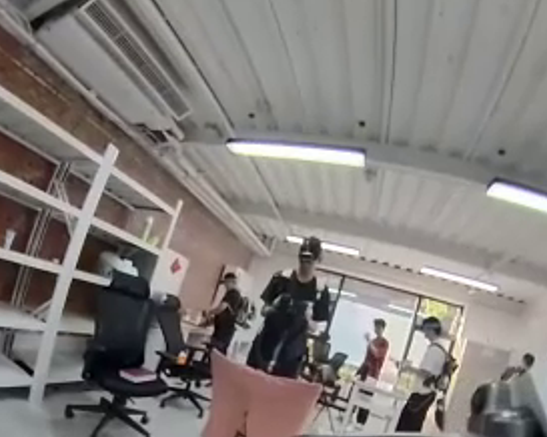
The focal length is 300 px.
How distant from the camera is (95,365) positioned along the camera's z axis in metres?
1.561

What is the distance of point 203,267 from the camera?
4746 millimetres

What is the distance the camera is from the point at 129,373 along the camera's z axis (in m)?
1.682

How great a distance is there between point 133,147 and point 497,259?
15.541 feet

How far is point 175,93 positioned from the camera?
8.228ft

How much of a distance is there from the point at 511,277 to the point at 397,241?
169.9cm

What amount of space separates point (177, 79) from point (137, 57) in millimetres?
458

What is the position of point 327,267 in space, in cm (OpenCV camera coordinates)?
(92.6, 80.7, 509.7)

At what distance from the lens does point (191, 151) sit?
152.30 inches

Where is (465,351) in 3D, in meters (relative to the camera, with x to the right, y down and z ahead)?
(3.387, 2.084, 4.454)

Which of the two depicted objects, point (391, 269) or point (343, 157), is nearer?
point (343, 157)

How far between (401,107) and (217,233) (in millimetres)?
3532

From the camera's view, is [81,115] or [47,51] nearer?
[47,51]

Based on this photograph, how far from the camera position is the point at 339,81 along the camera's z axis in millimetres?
2248

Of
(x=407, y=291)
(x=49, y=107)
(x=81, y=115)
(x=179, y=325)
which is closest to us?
(x=49, y=107)

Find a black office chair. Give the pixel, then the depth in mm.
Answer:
[125, 365], 1840 mm

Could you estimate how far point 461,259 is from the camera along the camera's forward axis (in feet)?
12.634

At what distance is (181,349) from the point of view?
2.697 metres
